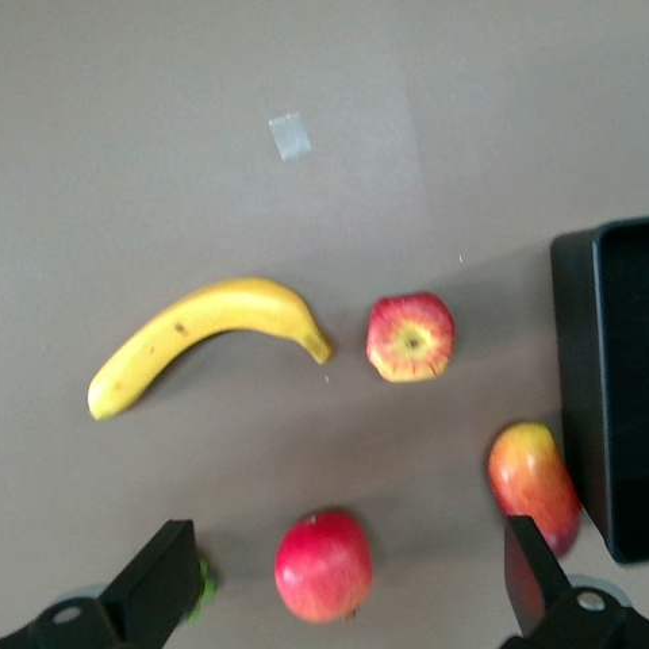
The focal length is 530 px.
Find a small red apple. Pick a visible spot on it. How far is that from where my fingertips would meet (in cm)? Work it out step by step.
Where the fingertips would meet: at (353, 528), depth ≈ 16.4 cm
Small red apple: at (323, 568), depth ≈ 39.2 cm
Ahead = object depth − fingertip depth = 39.2 − 16.4 = 22.8 cm
Right of the fingertips ≈ -3.7 cm
Down from the fingertips ≈ 11.7 cm
Total distance = √(ahead² + right² + down²) = √(22.8² + (-3.7)² + 11.7²) = 25.9 cm
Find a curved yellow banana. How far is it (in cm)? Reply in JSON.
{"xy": [261, 304], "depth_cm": 38.2}
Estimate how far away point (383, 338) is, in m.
0.365
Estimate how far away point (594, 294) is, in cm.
33.1
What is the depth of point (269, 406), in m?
0.429
